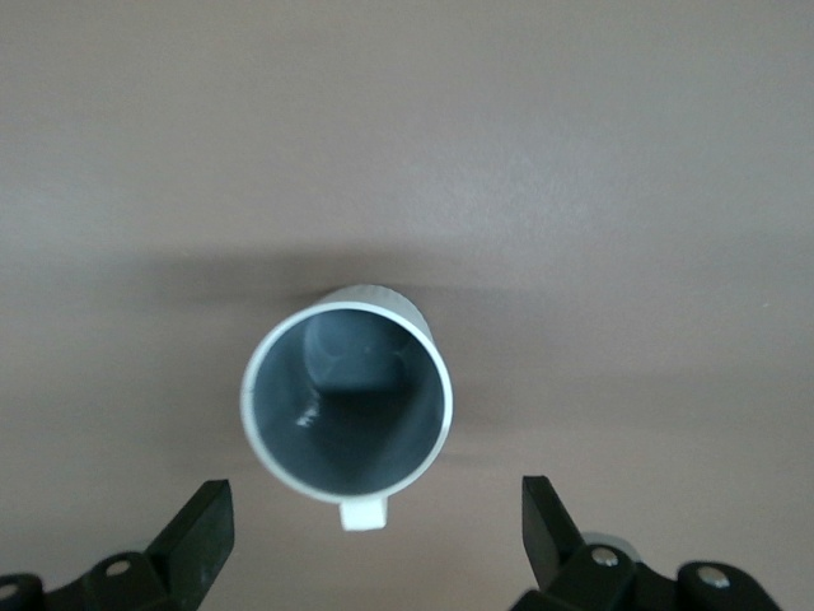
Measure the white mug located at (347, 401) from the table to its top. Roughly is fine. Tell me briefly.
It's 0.09 metres tall.
